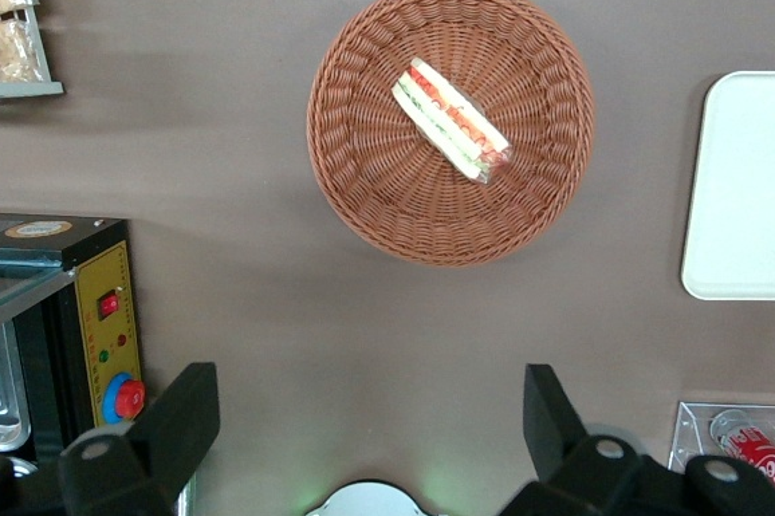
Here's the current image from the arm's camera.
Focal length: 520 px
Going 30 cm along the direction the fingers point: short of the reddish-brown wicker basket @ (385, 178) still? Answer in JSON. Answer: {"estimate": true}
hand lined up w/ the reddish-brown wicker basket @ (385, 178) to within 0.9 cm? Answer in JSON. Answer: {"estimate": false}
